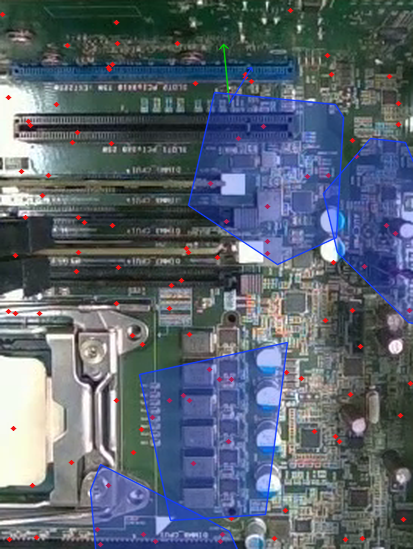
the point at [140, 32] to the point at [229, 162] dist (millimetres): 59
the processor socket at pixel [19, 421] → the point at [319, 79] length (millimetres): 149
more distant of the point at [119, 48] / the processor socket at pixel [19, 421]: processor socket at pixel [19, 421]
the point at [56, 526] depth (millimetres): 218
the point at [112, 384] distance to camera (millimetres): 205
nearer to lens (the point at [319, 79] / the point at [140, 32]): point at [140, 32]
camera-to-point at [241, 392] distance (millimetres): 206
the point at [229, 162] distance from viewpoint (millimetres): 196
